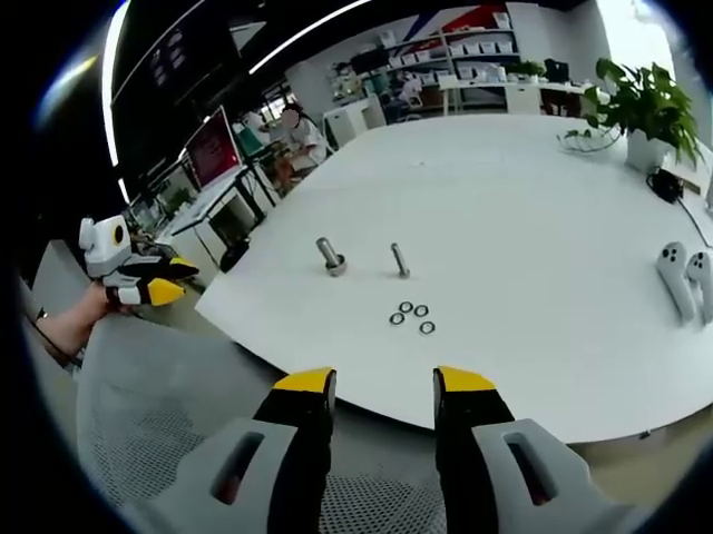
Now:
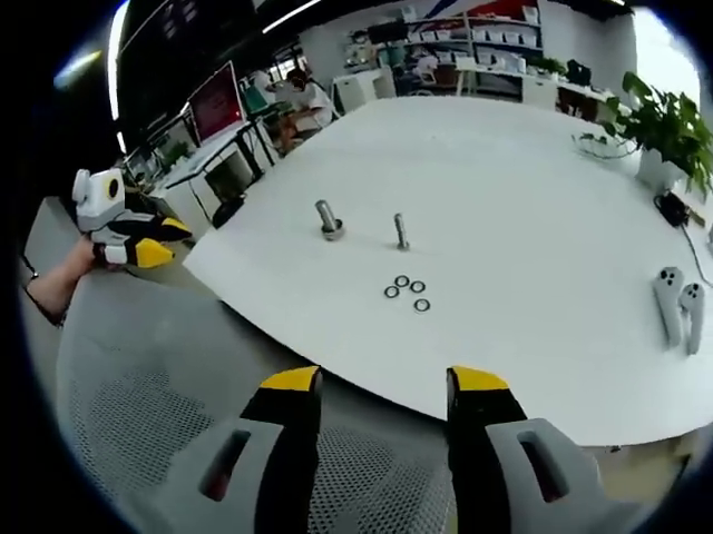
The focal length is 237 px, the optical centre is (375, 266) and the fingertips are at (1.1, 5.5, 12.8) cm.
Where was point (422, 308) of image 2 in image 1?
[427, 330]
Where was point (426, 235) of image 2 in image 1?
[423, 260]
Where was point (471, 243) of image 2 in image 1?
[469, 261]
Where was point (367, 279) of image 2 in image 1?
[371, 310]
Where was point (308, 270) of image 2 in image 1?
[314, 307]
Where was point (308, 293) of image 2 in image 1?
[316, 328]
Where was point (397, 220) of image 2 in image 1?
[394, 250]
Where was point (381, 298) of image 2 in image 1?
[387, 326]
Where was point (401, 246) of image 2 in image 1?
[402, 274]
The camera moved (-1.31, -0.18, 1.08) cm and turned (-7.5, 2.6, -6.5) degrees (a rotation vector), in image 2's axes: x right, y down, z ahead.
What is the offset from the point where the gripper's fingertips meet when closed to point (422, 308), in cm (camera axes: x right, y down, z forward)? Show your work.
Match in image 1: (427, 330)
Lens distortion: too large to triangulate
Depth by eye ≈ 27.2 cm
Right of the camera = (x - centre x) · depth / focal length = (422 - 375) · 27.2 / 237 = 5.4 cm
Down from the camera = (y - centre y) · depth / focal length = (308 - 266) · 27.2 / 237 = 4.8 cm
Offset = (right, down, depth) - fingertips = (5.4, 4.8, 27.2) - (1.1, 5.5, 12.8) = (4.3, -0.7, 14.4) cm
Between the fingers? no
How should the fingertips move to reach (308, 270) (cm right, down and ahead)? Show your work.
Match in image 1: (314, 307)
Lens distortion: small
With the camera's turn undone = (314, 307) rotated by (7.5, -2.6, 6.5) degrees = (301, 268)
Disparity in x = 301 - 308 = -7 px, too small to triangulate
Depth by eye ≈ 35.1 cm
Right of the camera ≈ -10.2 cm
Down from the camera ≈ 0.6 cm
Offset = (right, down, depth) - fingertips = (-10.2, 0.6, 35.1) - (1.1, 5.5, 12.8) = (-11.3, -4.9, 22.3) cm
Between the fingers? no
